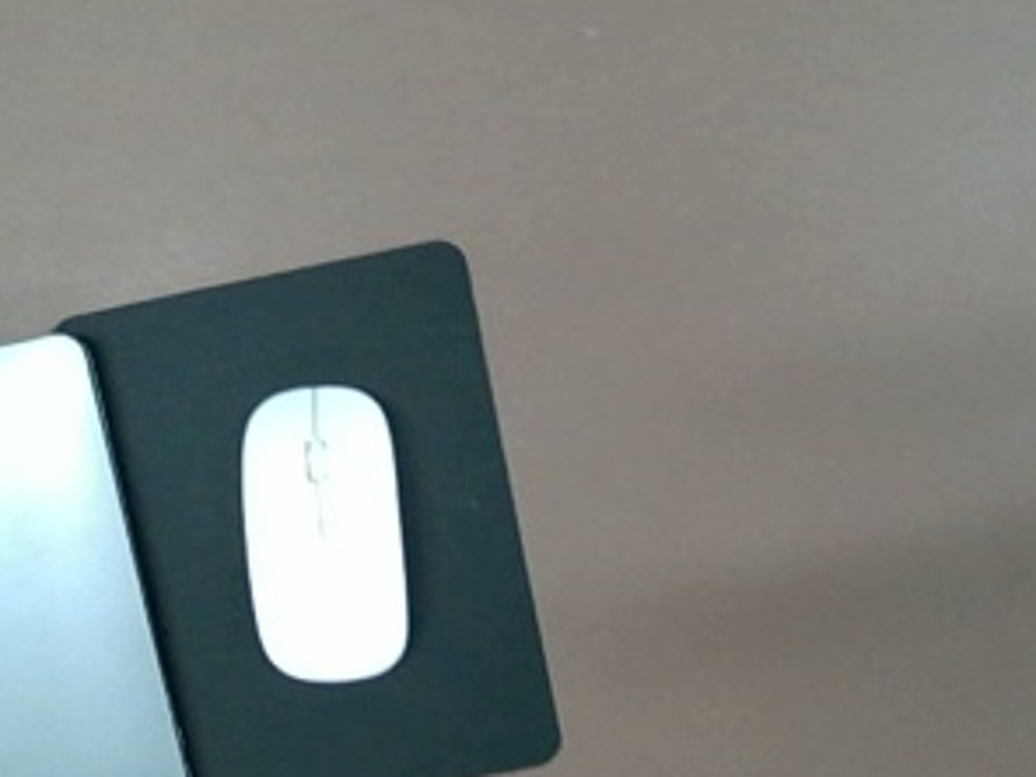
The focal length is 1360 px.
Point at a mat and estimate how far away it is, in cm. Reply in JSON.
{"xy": [460, 694], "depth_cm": 53.4}
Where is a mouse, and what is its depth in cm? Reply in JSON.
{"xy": [323, 537], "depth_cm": 50.9}
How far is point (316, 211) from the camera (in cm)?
51.4
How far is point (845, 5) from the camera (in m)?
0.502
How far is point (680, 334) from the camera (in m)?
0.517
